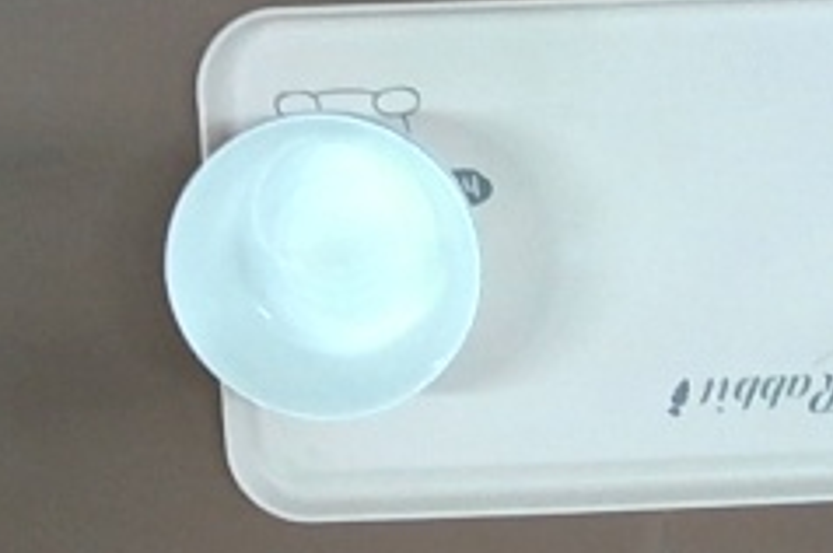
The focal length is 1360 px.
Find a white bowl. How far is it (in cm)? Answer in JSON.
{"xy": [323, 260], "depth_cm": 55.5}
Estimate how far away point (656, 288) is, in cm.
57.2
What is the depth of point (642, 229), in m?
0.568
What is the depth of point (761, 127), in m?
0.560
